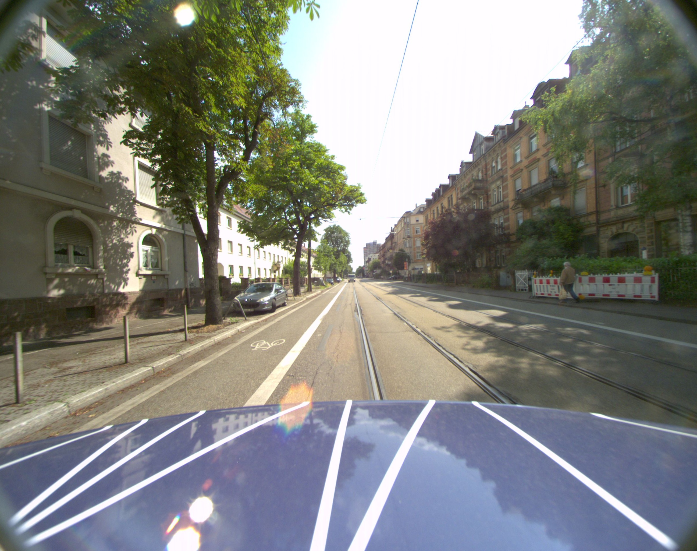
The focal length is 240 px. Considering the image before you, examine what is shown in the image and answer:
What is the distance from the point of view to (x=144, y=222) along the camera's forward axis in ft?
34.3

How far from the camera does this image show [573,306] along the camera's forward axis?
10.1m

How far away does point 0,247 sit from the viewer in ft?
20.0

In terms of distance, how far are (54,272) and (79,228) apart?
5.30ft

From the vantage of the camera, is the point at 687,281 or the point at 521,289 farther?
the point at 521,289

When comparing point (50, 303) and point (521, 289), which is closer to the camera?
point (50, 303)

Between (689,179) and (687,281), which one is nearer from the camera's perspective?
(687,281)

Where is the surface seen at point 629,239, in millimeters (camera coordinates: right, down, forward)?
(17709, -2442, 15525)

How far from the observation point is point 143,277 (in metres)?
10.3

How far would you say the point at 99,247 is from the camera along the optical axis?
854 centimetres

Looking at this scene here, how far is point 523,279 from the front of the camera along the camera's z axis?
16.5 meters

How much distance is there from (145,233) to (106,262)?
6.94ft

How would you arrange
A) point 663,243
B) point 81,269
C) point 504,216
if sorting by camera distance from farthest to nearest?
1. point 504,216
2. point 663,243
3. point 81,269

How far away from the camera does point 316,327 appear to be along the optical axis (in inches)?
327

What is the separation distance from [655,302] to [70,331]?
1986cm

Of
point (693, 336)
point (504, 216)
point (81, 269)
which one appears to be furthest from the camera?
point (504, 216)

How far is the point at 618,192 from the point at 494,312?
14.7 meters

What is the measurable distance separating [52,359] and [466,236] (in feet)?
87.9

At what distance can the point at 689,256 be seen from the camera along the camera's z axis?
10162 mm

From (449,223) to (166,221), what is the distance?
83.5 feet

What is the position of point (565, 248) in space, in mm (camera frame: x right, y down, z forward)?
(16580, -2291, 18821)

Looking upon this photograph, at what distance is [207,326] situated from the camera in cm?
778

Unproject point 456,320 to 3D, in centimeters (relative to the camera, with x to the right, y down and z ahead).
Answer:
(362, 144, 830)
